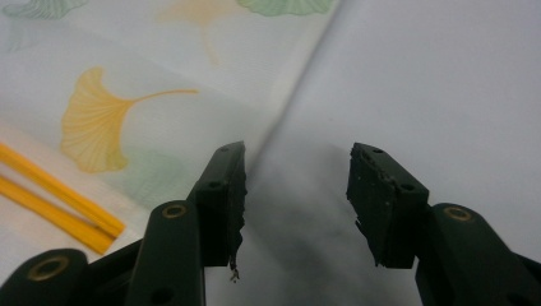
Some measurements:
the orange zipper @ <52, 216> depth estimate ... 11.5 centimeters.
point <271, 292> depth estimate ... 10.8 centimeters.
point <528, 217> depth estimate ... 12.5 centimeters.
